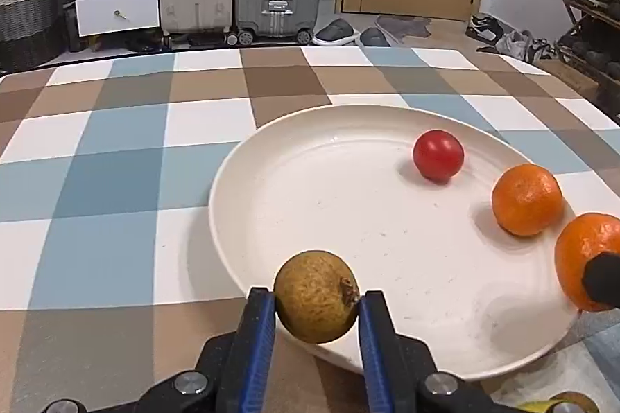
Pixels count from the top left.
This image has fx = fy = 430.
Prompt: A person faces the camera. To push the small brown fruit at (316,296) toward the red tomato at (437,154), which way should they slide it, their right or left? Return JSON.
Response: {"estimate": "left"}

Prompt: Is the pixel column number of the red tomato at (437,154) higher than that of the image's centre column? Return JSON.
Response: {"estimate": "yes"}

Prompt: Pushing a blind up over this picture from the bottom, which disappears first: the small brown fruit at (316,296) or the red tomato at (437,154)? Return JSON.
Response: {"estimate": "the small brown fruit"}

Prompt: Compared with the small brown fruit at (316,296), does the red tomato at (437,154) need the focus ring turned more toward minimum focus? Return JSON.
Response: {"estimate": "no"}

